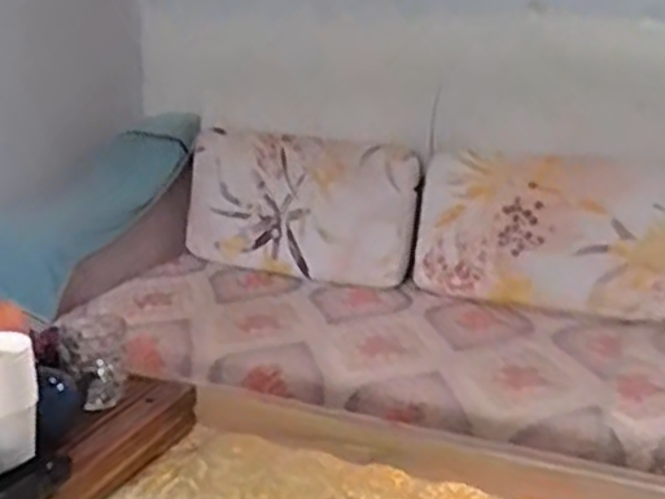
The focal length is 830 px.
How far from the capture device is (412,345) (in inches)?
63.81

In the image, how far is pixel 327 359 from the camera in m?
1.46

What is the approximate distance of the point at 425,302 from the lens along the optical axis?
5.962ft

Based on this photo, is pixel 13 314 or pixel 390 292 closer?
pixel 13 314

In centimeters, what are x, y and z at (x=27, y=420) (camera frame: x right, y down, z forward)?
(-29.0, 16.3, 78.8)

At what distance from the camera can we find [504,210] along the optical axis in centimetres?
172.4

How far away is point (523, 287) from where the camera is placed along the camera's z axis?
5.691 feet

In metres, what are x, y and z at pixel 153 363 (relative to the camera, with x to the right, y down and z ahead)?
(-0.324, 0.207, 1.504)

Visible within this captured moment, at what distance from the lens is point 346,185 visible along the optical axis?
1803mm

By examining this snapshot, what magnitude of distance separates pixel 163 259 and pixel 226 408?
3.096 ft

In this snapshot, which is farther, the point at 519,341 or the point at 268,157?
the point at 268,157

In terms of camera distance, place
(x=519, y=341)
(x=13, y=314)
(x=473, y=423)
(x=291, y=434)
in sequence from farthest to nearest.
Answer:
(x=519, y=341)
(x=473, y=423)
(x=291, y=434)
(x=13, y=314)

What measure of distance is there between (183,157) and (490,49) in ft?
2.45

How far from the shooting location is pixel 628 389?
4.547 ft

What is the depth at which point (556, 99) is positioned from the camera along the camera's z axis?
180.1 cm

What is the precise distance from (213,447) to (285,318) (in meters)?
0.64

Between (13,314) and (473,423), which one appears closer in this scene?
(13,314)

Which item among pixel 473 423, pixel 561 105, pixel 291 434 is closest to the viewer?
pixel 291 434

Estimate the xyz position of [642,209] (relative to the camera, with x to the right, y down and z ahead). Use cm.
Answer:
(61.2, -8.0, 165.9)

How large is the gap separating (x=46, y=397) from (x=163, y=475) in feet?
0.60

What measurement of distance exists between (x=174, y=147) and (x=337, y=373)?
2.640 ft

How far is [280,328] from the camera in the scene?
1603mm

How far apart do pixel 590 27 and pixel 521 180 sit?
371 mm
